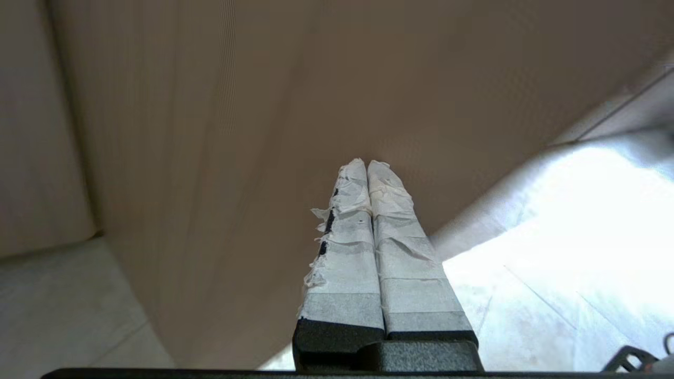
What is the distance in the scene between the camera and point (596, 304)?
4.407 feet

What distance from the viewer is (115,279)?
72.1 cm

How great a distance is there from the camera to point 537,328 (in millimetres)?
1173

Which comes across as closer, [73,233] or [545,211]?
[73,233]

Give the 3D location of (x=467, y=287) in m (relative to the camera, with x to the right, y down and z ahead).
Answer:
(0.446, 0.323, 1.164)

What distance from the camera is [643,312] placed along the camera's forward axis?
1.395 meters

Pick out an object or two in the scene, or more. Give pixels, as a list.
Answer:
- beige vertically fluted cabinet door [252, 121]

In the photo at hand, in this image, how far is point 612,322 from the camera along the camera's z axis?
4.262 feet

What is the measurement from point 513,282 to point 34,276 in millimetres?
1410

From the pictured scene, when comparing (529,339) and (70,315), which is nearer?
(70,315)

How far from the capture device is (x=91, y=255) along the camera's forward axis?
2.385ft

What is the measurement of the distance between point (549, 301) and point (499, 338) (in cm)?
34.8

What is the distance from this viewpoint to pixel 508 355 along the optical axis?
1.058 m

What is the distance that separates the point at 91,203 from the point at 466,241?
1.185 metres

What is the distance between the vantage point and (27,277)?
658 mm

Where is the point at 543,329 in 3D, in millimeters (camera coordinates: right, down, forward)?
(721, 478, 1179)

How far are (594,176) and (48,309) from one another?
106.57 inches

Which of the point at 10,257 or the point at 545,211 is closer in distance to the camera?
the point at 10,257
